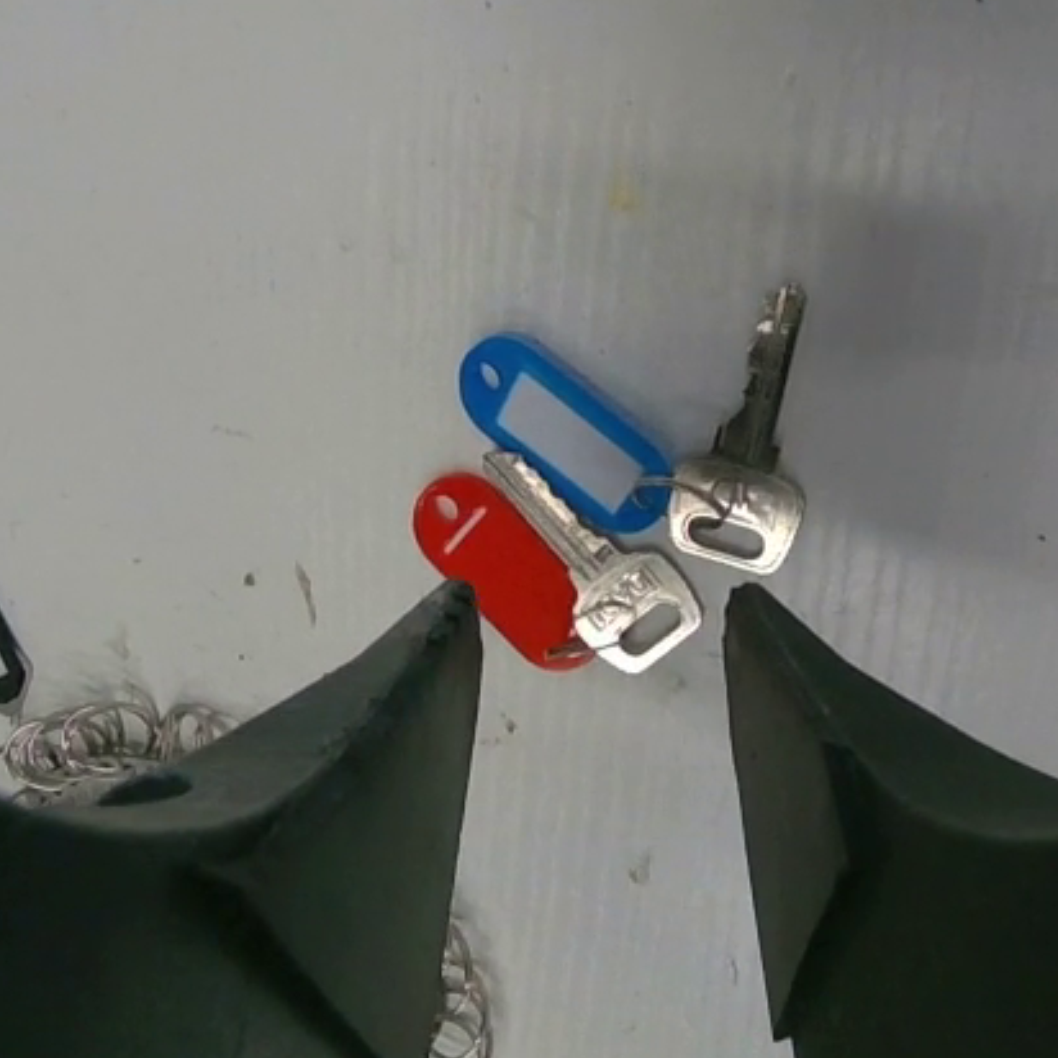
The span of the blue-tagged key along its longest direction is 5 cm.
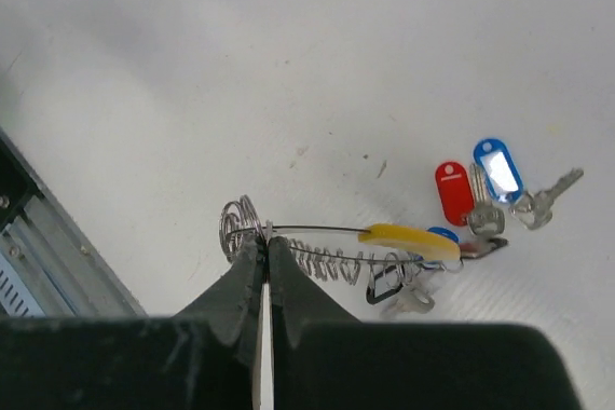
The span of the red tag along its longest direction is 5 cm.
